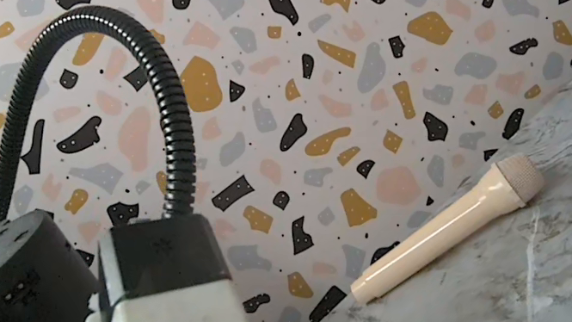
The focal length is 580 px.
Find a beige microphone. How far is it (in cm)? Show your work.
Pixel: (513, 182)
Edge pixels: (368, 301), (532, 164)
Apparent size = √((532 − 368)² + (301 − 164)²) = 214 px
True size ≈ 22.3 cm
Distance = focal length × true size / apparent size = 580 × 22.3 / 214 = 60.4 cm
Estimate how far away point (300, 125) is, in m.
0.76
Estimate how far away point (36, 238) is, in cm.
21.4
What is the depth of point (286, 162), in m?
0.76
